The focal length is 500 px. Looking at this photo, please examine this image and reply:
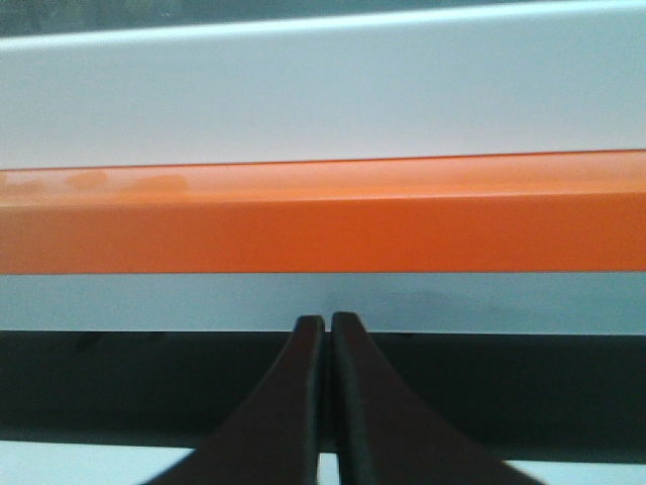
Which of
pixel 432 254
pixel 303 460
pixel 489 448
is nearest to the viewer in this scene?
pixel 303 460

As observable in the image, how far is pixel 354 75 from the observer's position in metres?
0.129

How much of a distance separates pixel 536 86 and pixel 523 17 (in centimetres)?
1.7

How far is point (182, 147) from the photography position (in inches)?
5.68

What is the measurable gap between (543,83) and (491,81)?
13 mm

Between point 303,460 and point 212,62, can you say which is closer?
point 303,460

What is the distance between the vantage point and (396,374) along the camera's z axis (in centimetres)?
9.0

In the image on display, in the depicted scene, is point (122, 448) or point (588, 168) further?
point (122, 448)

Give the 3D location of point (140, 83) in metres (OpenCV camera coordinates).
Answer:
(-0.049, -0.038, 0.136)

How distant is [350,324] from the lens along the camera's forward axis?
0.110 m

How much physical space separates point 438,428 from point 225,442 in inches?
1.19

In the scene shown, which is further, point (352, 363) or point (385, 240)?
point (385, 240)

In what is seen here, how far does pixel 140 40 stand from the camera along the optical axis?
0.425ft

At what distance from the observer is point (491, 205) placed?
0.394 ft

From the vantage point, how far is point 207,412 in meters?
0.246

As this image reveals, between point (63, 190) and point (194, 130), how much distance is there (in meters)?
0.039

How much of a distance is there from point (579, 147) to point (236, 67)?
9.3 cm

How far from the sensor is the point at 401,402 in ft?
0.262

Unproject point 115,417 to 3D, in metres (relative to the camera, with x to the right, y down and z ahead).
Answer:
(-0.099, 0.092, 0.240)

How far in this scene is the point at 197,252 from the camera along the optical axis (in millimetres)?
133

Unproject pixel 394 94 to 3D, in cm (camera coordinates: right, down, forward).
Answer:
(1.9, -3.4, 13.1)

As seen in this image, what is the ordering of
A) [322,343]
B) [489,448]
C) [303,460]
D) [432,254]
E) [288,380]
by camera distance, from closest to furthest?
[303,460], [288,380], [322,343], [432,254], [489,448]

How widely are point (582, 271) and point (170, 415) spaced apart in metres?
0.197
